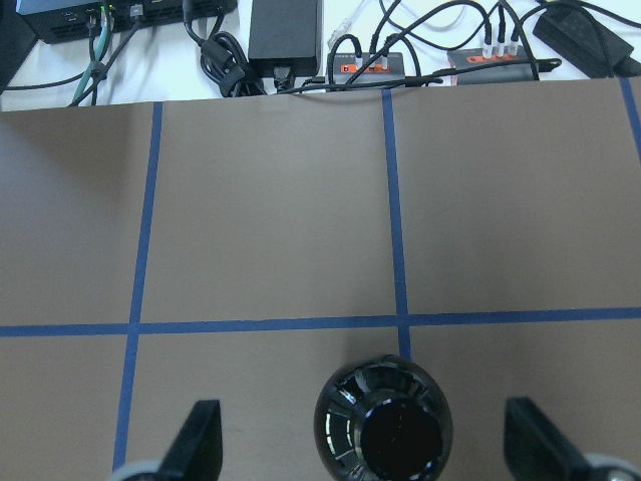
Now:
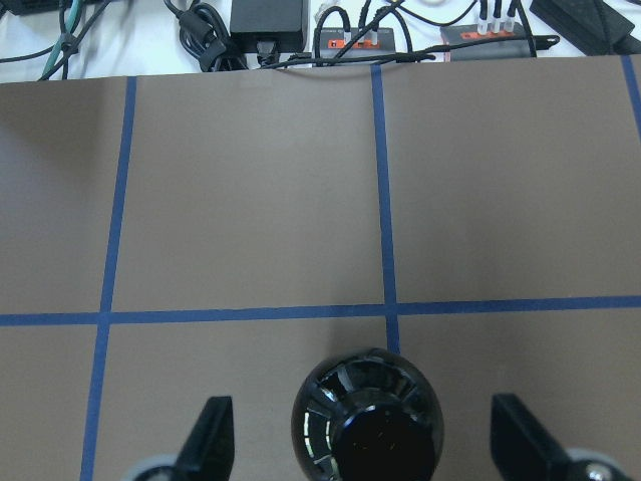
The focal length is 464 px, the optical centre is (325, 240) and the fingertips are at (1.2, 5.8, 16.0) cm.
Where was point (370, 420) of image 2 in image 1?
[387, 412]
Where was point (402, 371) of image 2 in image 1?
[415, 375]
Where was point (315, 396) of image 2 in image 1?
[335, 398]
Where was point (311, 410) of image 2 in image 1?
[332, 411]
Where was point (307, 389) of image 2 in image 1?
[327, 392]
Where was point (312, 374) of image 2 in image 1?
[331, 379]
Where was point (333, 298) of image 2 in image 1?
[348, 310]
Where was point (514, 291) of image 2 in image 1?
[520, 303]
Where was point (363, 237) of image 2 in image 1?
[376, 252]
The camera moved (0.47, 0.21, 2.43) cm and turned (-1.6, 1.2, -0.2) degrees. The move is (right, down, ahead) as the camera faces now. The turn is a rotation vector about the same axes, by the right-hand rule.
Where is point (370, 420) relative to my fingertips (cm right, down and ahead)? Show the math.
In image 1: (387, 412)
Lens distortion: small
Corrected for the turn = (387, 412) rotated by (1.6, -1.2, 0.2) degrees = (376, 397)
Shift in y = 397 - 420 = -23 px
Pixels from centre = 397 - 240 = 157 px
Depth = (focal length * move down - pixels from centre * move ahead) / shift = (464 * 0.21 - 157 * 2.43) / (-23) = (97.44 - 381.51) / (-23) = -284.07 / (-23) = 12.4 cm
Right of the camera = (x - centre x) * depth / focal length = (370 - 325) * 12.4 / 464 = 1.2 cm
Down from the camera = (y - centre y) * depth / focal length = (420 - 240) * 12.4 / 464 = 4.8 cm
From the fingertips = (right, down, depth) - fingertips = (1.2, 4.8, 12.4) - (1.2, 5.8, 16.0) = (0.0, -1.0, -3.6) cm
Would closing now pinch that exact spot? maybe
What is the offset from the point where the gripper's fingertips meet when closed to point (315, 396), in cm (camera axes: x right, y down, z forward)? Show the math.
In image 1: (335, 398)
Lens distortion: small
Corrected for the turn = (335, 398) rotated by (1.6, -1.2, 0.2) degrees = (325, 384)
Shift in y = 384 - 396 = -12 px
Pixels from centre = 384 - 240 = 144 px
Depth = (focal length * move down - pixels from centre * move ahead) / shift = (464 * 0.21 - 144 * 2.43) / (-12) = (97.44 - 349.92) / (-12) = -252.48 / (-12) = 21.0 cm
Right of the camera = (x - centre x) * depth / focal length = (315 - 325) * 21.0 / 464 = -0.5 cm
Down from the camera = (y - centre y) * depth / focal length = (396 - 240) * 21.0 / 464 = 7.1 cm
From the fingertips = (right, down, depth) - fingertips = (-0.5, 7.1, 21.0) - (1.2, 5.8, 16.0) = (-1.7, 1.3, 5.0) cm
Would closing now pinch that exact spot? no
